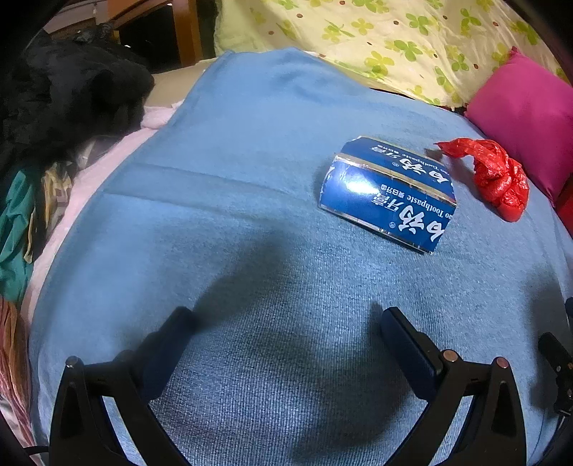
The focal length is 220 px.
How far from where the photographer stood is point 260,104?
300 millimetres

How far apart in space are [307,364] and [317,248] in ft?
0.229

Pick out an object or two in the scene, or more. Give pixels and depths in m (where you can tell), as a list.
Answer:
- blue blanket [232,186]: 0.172 m
- torn blue toothpaste box [388,193]: 0.130 m
- crumpled red plastic bag [492,177]

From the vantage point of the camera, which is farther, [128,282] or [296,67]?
[296,67]

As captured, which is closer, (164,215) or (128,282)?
(128,282)

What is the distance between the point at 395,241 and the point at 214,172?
0.163m

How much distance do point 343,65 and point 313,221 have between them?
1.749 feet

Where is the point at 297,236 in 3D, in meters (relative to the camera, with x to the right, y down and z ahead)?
(0.007, -0.006, 0.142)

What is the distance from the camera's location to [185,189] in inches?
6.82

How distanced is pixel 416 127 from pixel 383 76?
15.65 inches

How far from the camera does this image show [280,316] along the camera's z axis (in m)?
0.111

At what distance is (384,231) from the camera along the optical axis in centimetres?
14.1

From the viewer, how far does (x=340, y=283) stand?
123 mm

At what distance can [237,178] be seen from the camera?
17.8cm

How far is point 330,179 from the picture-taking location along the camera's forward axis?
0.477 feet

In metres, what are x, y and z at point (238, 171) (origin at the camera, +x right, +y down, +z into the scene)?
(-0.042, -0.067, 0.185)

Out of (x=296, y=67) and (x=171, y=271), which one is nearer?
(x=171, y=271)

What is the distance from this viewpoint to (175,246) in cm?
13.8
